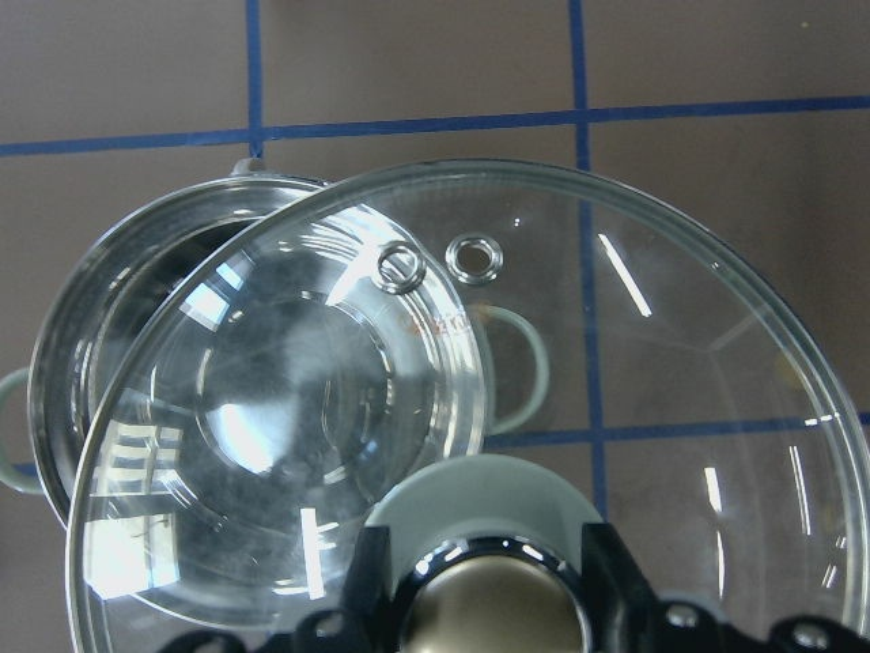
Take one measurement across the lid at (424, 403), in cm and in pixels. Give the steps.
Real size ≈ 23.5 cm
Endpoints: (99, 411), (843, 393)
Apparent size = sqrt((843 - 99)^2 + (411 - 393)^2) = 744 px
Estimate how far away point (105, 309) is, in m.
0.345
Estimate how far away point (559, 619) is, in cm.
13.0
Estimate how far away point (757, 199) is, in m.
0.468
